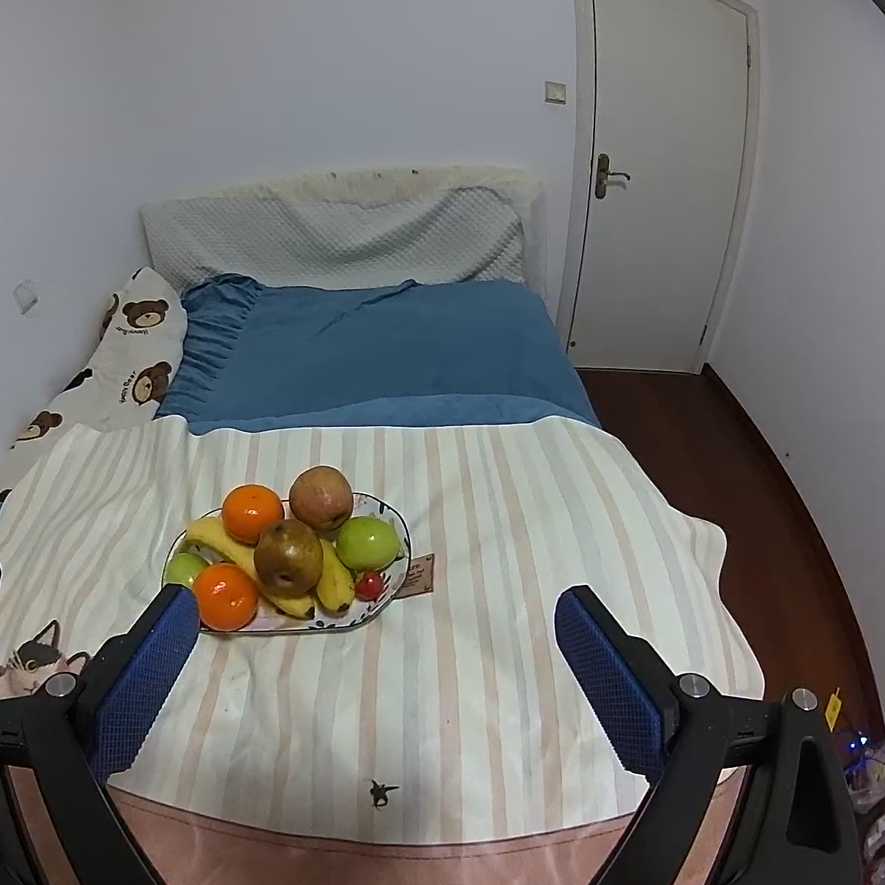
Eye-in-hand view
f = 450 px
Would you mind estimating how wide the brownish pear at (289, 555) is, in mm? 62
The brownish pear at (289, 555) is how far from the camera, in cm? 37.3
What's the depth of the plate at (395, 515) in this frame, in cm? 46.1
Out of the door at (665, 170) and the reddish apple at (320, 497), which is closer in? reddish apple
